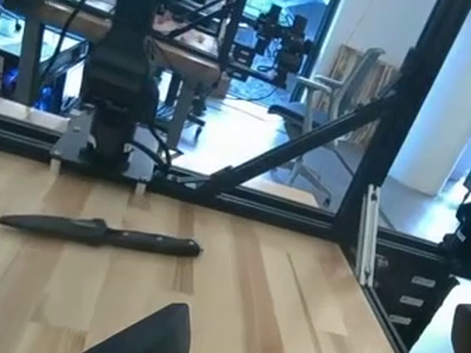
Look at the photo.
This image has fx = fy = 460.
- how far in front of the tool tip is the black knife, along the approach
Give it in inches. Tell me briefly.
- 13.7 inches more.
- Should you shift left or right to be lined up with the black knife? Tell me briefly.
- My answer: left.
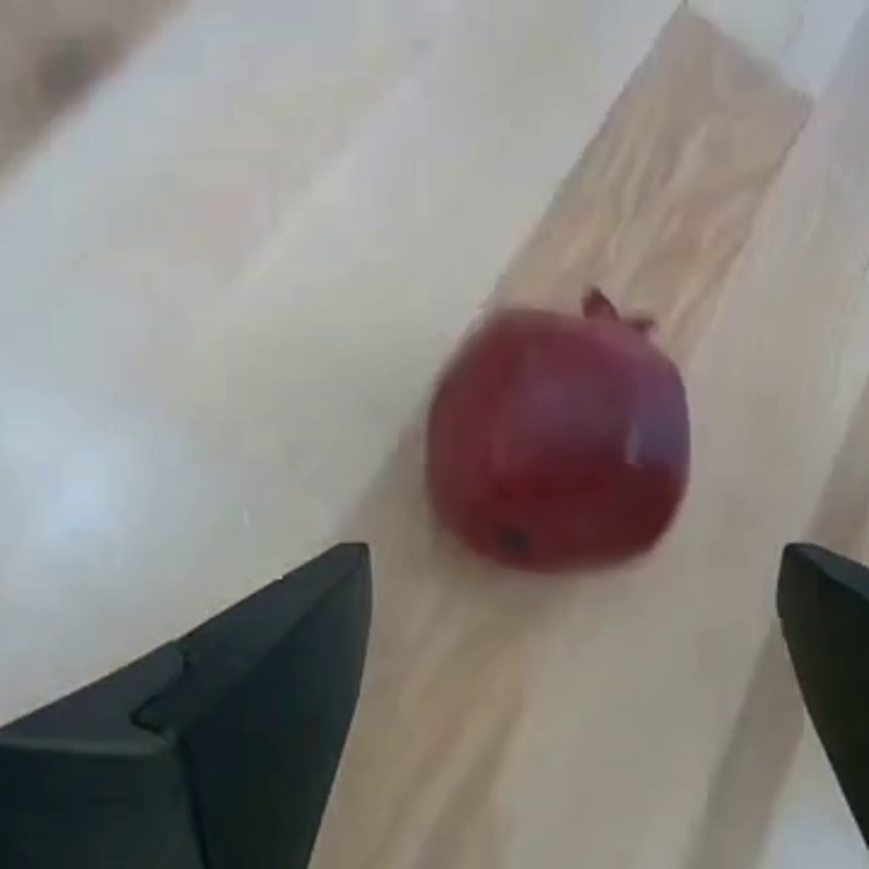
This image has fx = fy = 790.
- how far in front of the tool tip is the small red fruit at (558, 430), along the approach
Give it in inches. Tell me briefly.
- 0.5 inches more.
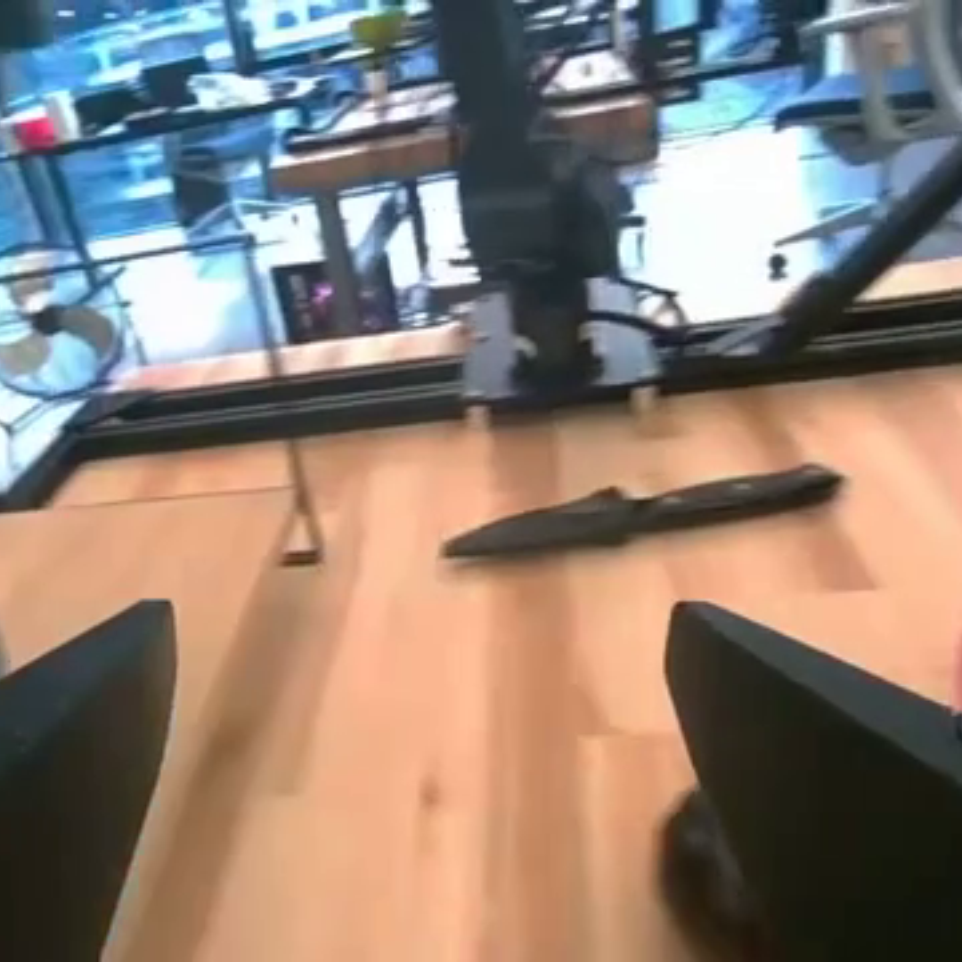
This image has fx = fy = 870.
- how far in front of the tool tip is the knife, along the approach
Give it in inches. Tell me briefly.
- 12.4 inches more.
